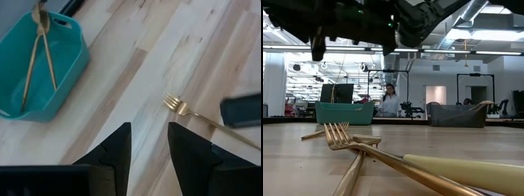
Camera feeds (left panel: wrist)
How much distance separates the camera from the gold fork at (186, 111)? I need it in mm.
311 millimetres.

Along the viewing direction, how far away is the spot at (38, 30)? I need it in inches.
13.9 inches.

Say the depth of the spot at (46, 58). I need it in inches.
15.8 inches.

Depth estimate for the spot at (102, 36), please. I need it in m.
0.404 metres.

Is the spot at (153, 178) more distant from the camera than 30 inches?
No.

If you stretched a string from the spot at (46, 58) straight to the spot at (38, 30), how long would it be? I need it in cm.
6.7 centimetres.

